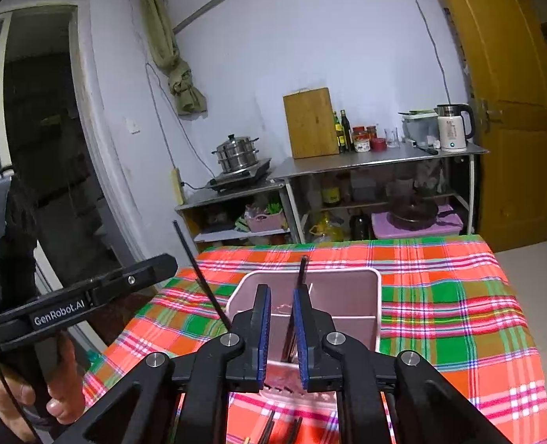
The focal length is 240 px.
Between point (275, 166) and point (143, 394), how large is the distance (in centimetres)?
170.3

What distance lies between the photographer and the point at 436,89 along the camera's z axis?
1.119 m

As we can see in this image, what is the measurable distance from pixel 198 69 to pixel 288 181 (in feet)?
3.842

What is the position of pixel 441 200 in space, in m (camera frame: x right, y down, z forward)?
(1.056, -0.146, 1.257)

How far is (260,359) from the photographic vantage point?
7.0 cm

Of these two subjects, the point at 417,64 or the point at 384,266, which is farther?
the point at 417,64

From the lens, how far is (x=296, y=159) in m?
1.578

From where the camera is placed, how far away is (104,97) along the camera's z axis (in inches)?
38.26

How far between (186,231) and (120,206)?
19.53 inches

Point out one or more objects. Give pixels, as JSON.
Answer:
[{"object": "black chopstick", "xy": [302, 273]}]

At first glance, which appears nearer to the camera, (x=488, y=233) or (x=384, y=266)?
(x=384, y=266)

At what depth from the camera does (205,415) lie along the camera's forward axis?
44 mm

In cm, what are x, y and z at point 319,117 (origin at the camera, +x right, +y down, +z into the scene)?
(28.7, -66.3, 141.4)

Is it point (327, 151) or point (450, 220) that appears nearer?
point (450, 220)

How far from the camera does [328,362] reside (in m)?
0.067

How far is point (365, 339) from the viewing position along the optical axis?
19.6 cm

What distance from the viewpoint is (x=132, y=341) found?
0.394 metres

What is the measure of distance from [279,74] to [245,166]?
68.5 centimetres
